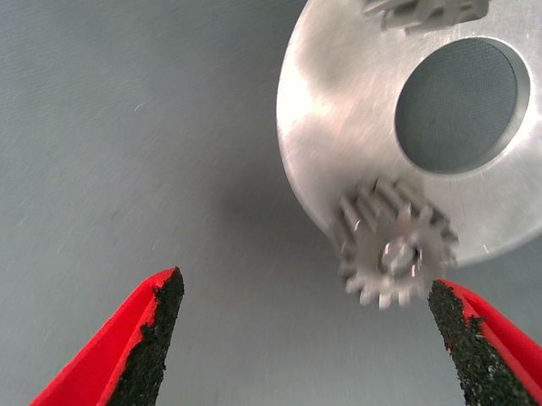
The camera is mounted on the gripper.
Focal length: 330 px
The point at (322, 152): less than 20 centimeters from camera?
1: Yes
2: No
1
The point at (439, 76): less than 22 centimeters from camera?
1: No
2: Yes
2
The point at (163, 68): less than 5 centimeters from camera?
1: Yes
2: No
2
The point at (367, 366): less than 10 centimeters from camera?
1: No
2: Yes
1
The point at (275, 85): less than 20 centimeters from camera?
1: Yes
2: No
1
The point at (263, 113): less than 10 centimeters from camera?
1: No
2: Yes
1
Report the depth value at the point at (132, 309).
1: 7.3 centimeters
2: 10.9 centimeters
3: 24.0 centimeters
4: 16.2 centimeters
1
